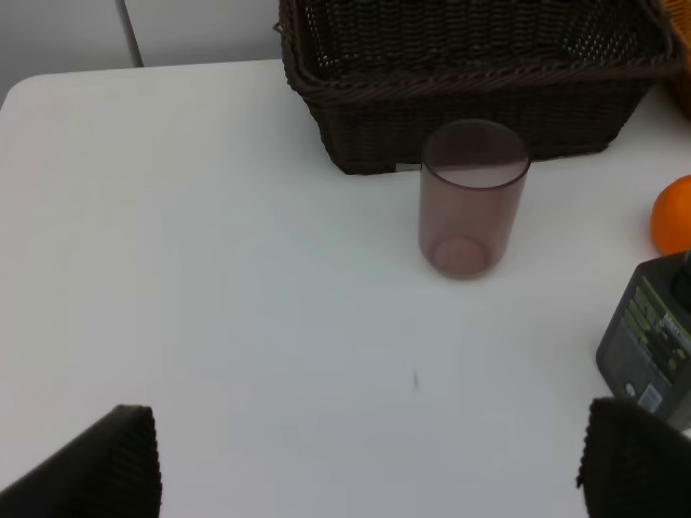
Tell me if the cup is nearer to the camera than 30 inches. Yes.
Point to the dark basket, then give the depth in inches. x=356, y=119, 19.5 inches
